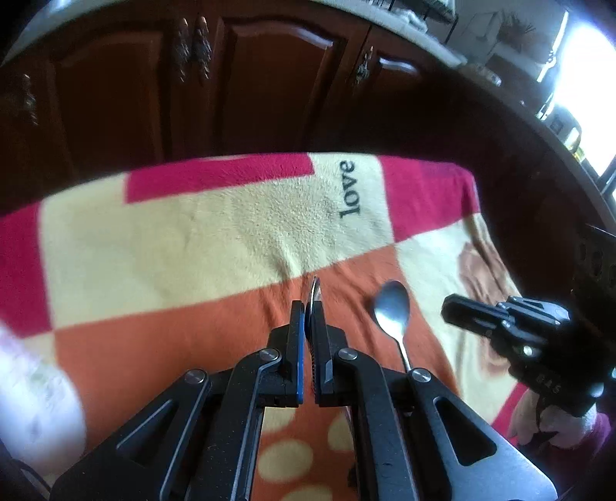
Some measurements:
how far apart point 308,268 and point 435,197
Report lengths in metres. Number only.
0.210
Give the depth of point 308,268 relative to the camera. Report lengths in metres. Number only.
0.202
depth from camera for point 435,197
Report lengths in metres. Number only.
0.281
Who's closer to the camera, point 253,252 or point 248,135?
point 253,252
